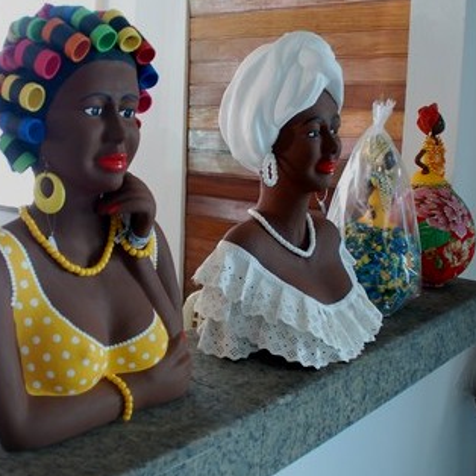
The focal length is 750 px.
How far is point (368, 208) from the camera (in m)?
1.35
